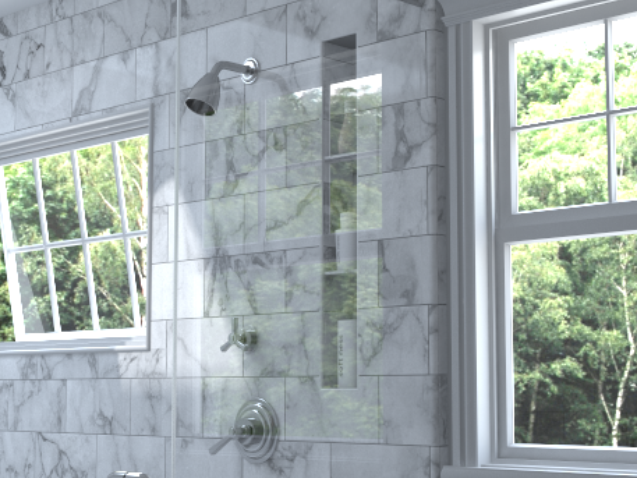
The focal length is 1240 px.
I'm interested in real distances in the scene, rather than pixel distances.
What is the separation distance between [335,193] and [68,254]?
1.35 meters

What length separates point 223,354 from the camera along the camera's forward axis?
5636mm

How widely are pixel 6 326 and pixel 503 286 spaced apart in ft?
38.2

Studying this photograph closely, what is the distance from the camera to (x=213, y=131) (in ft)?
20.8

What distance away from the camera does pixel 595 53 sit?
1585 centimetres

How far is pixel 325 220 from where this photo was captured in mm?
6144

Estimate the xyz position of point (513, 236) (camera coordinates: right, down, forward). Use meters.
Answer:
(0.44, -0.01, 2.78)

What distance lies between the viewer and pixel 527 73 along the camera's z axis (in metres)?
16.1

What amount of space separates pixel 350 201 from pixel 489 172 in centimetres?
354

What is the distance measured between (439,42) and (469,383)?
808mm

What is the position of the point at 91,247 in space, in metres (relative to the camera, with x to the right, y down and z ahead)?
(-1.11, 0.04, 6.22)

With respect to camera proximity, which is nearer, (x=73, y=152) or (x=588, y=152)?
(x=73, y=152)

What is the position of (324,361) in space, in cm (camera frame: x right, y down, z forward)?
(3, 56, 570)

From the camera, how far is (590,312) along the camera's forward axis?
14.8 metres

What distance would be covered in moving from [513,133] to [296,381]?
9.65ft

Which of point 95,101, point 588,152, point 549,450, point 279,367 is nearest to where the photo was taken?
point 549,450

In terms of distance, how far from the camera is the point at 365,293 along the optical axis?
596 centimetres

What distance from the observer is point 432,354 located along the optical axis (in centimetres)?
282

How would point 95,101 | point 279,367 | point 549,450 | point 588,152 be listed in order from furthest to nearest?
1. point 588,152
2. point 95,101
3. point 279,367
4. point 549,450

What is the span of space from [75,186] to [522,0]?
4.02m

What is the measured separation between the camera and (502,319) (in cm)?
278

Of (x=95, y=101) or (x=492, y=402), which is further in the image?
(x=95, y=101)
